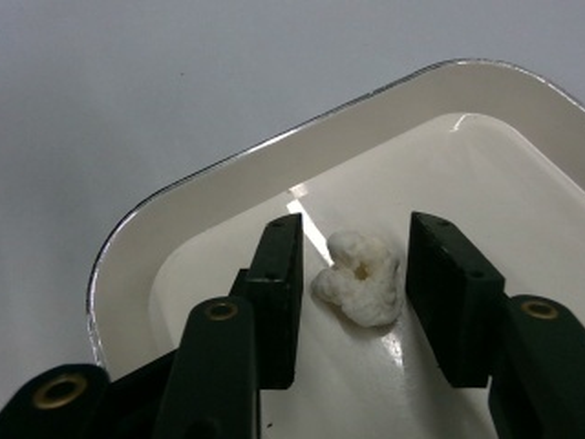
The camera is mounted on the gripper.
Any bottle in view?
No

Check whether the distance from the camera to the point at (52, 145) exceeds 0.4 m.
No

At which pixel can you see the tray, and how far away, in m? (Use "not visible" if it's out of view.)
(211, 196), 0.122 m

